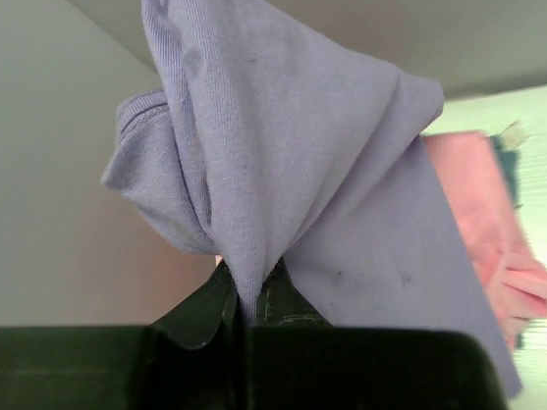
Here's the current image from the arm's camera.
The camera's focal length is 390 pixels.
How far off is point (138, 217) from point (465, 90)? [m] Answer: about 0.355 metres
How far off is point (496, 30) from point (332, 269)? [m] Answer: about 0.289 metres
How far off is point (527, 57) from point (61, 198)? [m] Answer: about 0.423 metres
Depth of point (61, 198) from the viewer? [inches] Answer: about 11.7 inches
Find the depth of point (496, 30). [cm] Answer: about 33.1 centimetres
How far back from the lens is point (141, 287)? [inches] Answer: about 14.1 inches
